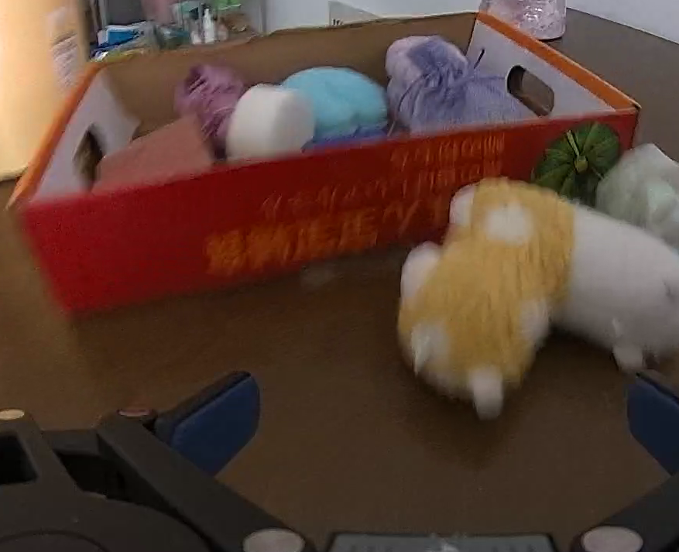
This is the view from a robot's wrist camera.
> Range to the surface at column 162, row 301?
approx. 288 mm
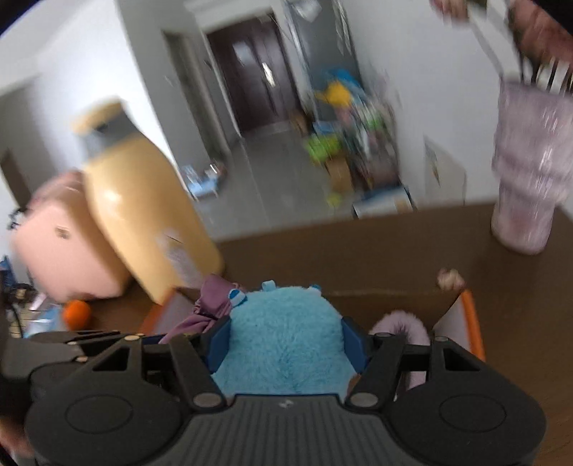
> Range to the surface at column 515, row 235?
approx. 280 mm
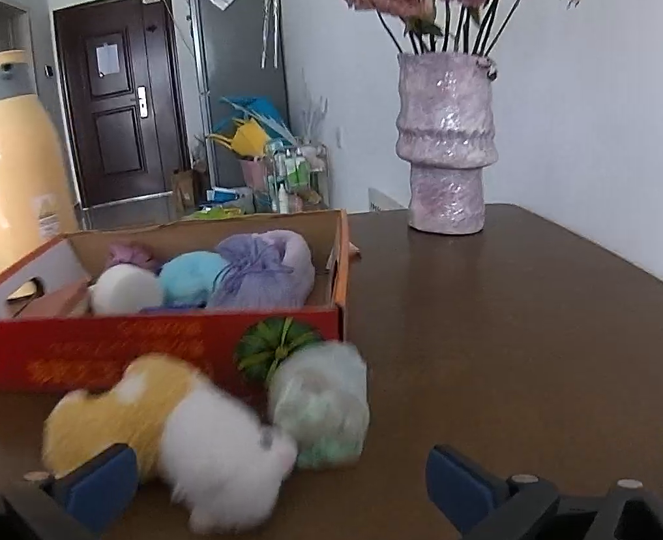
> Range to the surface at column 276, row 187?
approx. 2184 mm
